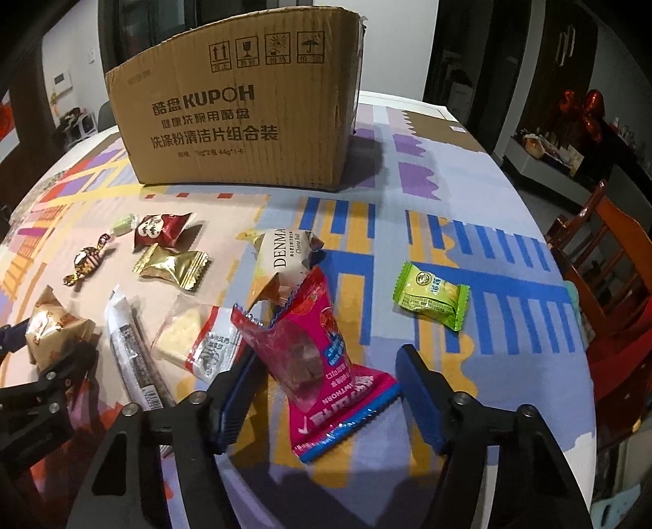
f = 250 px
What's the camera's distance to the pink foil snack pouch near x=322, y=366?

9.7 cm

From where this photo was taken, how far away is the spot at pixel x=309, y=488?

8.5 cm

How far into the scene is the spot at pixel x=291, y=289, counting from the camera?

11.8 cm

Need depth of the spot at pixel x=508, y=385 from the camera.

11.2 cm

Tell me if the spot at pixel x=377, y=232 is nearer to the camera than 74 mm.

No

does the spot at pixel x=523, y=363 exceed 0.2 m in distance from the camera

No

